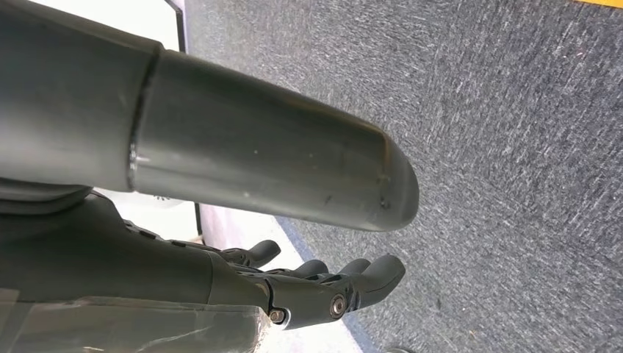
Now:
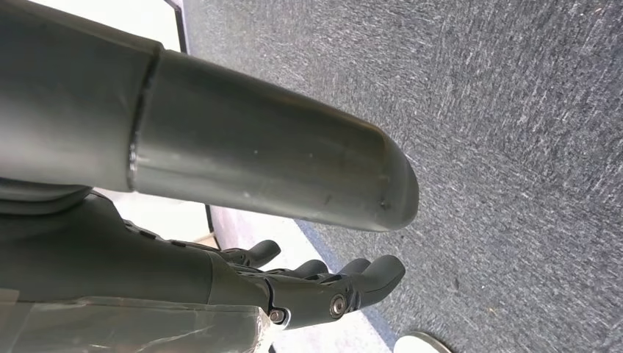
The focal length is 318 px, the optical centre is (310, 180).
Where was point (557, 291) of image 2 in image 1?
[533, 318]
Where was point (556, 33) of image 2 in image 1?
[541, 71]
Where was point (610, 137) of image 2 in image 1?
[587, 174]
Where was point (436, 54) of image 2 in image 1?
[428, 80]
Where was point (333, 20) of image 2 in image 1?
[332, 38]
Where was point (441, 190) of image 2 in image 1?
[427, 212]
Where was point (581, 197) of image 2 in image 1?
[559, 229]
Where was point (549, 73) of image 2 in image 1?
[533, 109]
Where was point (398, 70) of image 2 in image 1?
[391, 92]
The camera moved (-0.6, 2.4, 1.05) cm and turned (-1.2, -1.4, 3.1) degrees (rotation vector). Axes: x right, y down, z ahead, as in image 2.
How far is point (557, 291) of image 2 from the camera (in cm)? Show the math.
In image 1: (533, 318)
Lens distortion: small
With the camera's turn undone = (533, 318) rotated by (1.2, 1.4, -3.1) degrees = (550, 300)
Shift in y = 300 − 291 = 9 px, too small to triangulate
Estimated depth ≈ 68.1 cm
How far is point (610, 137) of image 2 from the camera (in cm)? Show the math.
In image 1: (587, 174)
Lens distortion: small
With the camera's turn undone = (587, 174) rotated by (1.2, 1.4, -3.1) degrees = (600, 152)
Shift in y = 152 − 137 = 15 px
Pixels from centre = 152 − 180 = -28 px
Depth = (focal length × move down − pixels from centre × move ahead) / shift = (318 × 2.4 − (-28) × 1.05) / 15 = (763.2 − (-29.4)) / 15 = 792.6 / 15 = 52.8 cm
